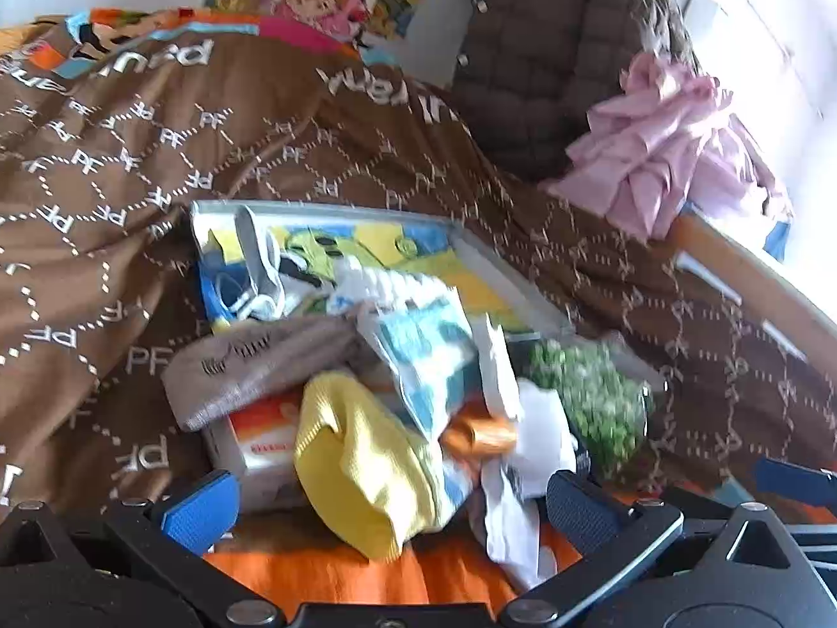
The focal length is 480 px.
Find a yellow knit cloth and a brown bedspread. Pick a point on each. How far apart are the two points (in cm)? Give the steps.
Yellow knit cloth: at (363, 477), depth ≈ 22.9 cm
Brown bedspread: at (36, 301), depth ≈ 23.3 cm
Gap across the image ≈ 22.5 cm
Depth gap = 23.3 − 22.9 = 0.4 cm
Distance = √(gap across the image² + depth gap²) = √(22.5² + 0.4²) = 22.5 cm
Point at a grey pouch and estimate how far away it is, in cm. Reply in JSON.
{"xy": [250, 361], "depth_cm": 24.5}
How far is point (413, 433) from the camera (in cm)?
25.1
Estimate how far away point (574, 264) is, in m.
0.63
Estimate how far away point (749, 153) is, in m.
0.69
